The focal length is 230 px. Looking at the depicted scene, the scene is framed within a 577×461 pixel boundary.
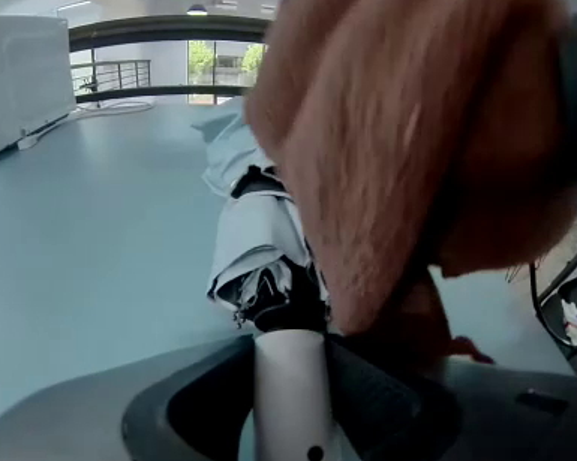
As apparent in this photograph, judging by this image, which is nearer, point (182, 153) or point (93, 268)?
point (93, 268)

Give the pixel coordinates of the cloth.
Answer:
[408,136]

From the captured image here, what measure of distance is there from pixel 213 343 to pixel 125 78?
22.033 ft

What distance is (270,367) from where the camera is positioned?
2.61 inches

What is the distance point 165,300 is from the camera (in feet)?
0.400

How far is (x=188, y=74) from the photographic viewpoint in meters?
4.690

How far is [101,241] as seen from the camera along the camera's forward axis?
0.147 m

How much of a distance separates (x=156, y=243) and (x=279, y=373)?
13.6 cm

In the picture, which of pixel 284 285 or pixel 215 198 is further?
pixel 215 198

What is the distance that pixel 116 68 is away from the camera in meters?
3.716

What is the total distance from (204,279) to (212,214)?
7.1 cm

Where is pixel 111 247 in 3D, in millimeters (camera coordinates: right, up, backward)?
(-132, -14, -144)

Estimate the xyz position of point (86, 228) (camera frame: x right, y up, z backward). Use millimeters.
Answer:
(-171, 1, -154)

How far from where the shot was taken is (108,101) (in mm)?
580

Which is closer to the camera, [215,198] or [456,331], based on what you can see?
[456,331]

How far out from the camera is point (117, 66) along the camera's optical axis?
374.9 centimetres

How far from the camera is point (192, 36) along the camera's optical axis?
0.540 meters

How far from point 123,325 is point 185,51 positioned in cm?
672.7
